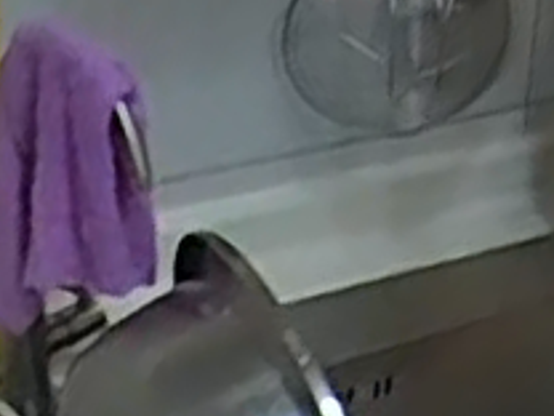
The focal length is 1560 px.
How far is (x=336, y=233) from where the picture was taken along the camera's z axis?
3.814 feet

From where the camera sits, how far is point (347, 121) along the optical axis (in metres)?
1.08

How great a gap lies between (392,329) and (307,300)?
0.08 metres

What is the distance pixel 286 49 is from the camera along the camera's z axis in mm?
1037

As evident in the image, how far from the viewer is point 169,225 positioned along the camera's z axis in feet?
3.74

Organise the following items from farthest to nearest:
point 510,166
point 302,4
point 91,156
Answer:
point 510,166
point 302,4
point 91,156

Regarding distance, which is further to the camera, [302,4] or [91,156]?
[302,4]

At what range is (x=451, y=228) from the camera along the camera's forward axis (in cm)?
118.2

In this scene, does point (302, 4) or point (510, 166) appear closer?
point (302, 4)

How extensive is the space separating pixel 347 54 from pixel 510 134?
192 mm

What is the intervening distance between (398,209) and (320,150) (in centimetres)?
8.8

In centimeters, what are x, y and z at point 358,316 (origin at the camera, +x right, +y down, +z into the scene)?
(6.1, 8.1, 117.5)

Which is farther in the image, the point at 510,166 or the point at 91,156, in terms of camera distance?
the point at 510,166

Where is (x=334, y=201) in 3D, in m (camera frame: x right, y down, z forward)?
(0.042, -0.005, 1.140)

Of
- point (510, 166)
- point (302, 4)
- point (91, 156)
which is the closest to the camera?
point (91, 156)

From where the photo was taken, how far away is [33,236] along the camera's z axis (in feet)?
2.79

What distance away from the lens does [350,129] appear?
1086 mm

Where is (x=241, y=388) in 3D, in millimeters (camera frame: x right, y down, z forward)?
(-16, 82, 719)

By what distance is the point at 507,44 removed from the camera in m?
1.12

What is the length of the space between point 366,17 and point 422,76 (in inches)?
2.26

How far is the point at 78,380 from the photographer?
0.79 metres

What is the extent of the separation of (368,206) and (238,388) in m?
0.45

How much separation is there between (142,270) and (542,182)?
479mm
